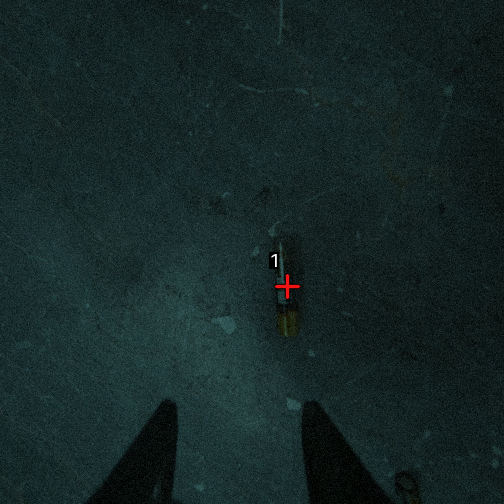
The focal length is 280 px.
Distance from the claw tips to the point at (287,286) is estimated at 0.056 m.
